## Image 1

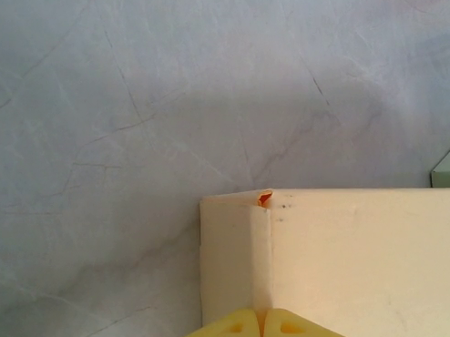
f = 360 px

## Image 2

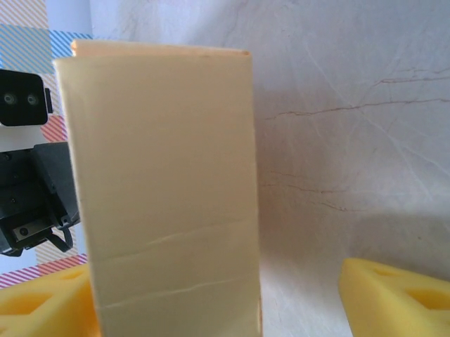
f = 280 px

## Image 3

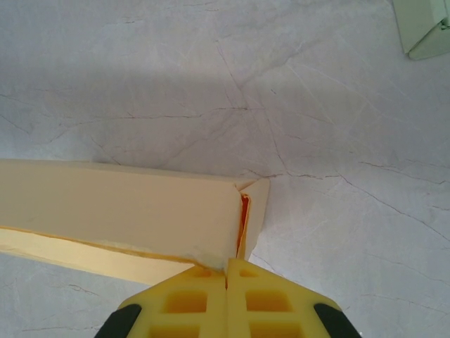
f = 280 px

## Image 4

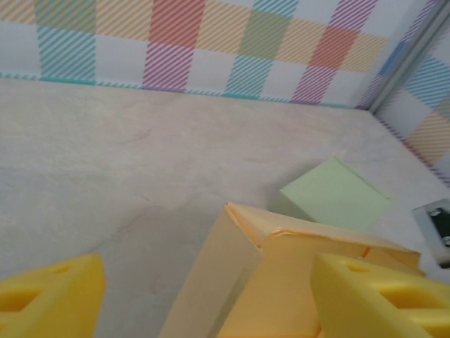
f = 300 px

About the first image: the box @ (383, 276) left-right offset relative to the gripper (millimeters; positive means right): 38
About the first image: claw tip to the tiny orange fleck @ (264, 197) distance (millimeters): 35
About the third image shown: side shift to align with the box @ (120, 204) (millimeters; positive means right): -38
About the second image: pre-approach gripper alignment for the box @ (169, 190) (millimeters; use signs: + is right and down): (-13, -41)
